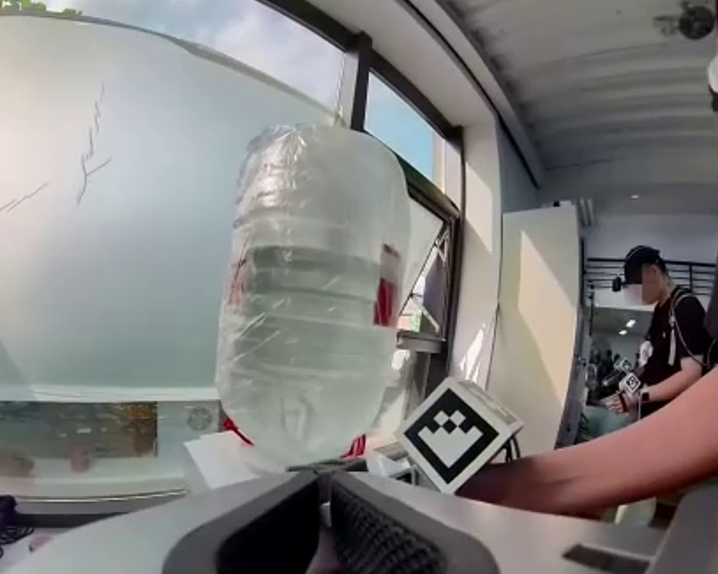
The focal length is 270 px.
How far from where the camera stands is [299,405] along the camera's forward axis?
26.1cm

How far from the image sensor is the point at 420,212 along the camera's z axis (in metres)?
1.557

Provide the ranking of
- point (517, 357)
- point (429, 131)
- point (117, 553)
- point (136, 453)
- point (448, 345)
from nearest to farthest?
point (117, 553), point (136, 453), point (517, 357), point (448, 345), point (429, 131)

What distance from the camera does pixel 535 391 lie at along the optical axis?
119.0 cm

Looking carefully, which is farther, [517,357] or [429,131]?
[429,131]

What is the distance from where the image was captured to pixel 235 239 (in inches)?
13.09

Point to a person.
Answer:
(653, 343)

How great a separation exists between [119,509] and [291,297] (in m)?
0.896

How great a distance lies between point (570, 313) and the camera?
3.853 ft

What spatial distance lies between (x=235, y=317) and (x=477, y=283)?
1.538 meters

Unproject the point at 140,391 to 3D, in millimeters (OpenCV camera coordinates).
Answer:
(-637, 282, 583)

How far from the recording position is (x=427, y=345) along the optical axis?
1494mm

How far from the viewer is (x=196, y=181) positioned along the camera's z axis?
2.456 feet

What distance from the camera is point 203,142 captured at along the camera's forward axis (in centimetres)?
76.9

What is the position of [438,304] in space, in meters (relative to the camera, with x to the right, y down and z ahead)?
(0.498, 0.102, 1.668)

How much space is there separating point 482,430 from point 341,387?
0.165m

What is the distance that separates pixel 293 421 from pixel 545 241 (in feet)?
5.203
